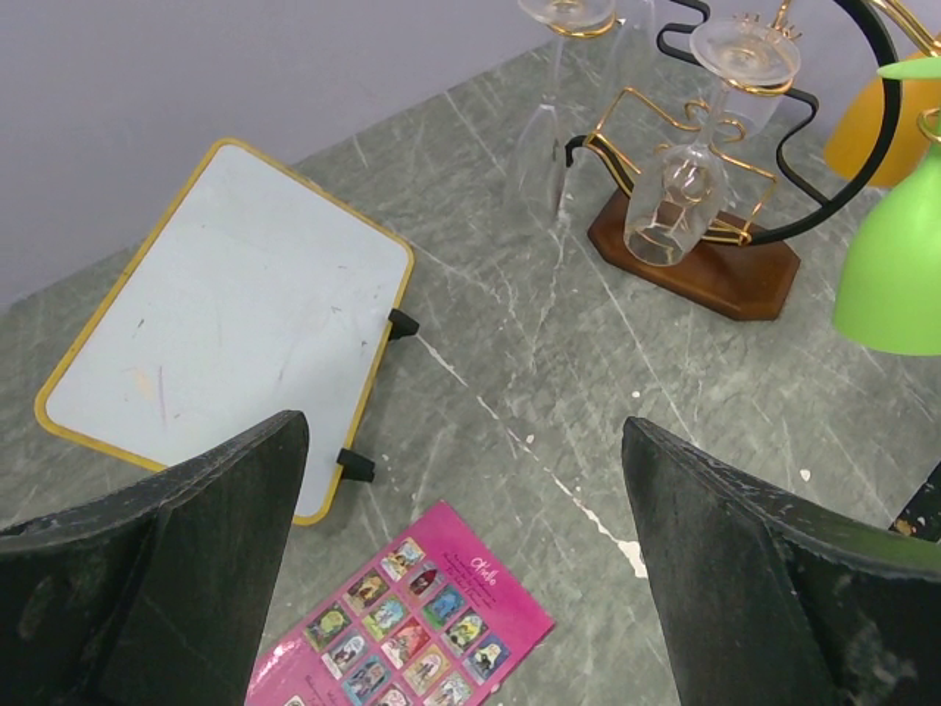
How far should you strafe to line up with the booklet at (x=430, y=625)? Looks like 0.031 m to the left.
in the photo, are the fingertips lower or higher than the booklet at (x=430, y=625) In the photo, the fingertips appear higher than the booklet at (x=430, y=625).
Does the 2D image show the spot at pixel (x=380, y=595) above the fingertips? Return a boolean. False.
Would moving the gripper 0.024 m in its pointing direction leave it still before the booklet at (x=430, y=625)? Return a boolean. true
